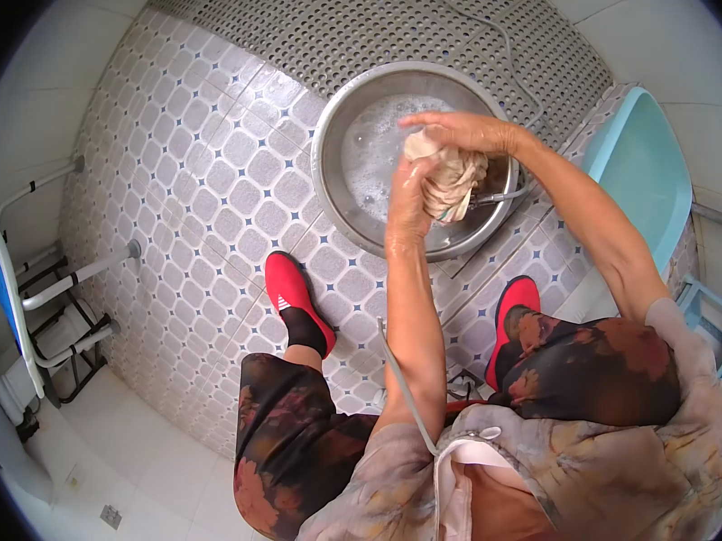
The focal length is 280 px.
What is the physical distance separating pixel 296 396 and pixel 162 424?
3.489 ft

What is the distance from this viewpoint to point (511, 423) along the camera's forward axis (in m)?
0.171

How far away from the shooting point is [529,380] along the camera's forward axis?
19.8 cm

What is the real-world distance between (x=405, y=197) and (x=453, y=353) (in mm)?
345

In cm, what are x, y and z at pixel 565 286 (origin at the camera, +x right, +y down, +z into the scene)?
(41.0, 2.9, 44.7)

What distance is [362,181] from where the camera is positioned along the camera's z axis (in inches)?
18.55

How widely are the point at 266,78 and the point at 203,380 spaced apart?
825 mm

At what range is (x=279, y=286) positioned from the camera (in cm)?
53.8

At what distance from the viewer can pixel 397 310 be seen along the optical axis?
335 millimetres

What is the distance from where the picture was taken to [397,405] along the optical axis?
295 millimetres

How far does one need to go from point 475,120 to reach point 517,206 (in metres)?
0.280

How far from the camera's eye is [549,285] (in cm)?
44.4

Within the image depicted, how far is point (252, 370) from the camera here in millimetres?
329

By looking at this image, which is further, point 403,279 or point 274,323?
point 274,323

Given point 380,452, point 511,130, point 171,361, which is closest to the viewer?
point 380,452

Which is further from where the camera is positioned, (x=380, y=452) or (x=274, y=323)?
(x=274, y=323)

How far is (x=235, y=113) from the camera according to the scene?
45.5cm

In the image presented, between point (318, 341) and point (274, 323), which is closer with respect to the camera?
point (318, 341)

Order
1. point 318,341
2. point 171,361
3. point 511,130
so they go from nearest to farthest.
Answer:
point 511,130 < point 318,341 < point 171,361

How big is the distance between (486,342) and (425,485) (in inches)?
14.26

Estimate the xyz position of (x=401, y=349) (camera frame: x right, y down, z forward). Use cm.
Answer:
(4.8, 9.6, 32.2)

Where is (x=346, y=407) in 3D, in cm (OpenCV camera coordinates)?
(-4.3, 38.4, 71.3)

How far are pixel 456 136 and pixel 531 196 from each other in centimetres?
29.4
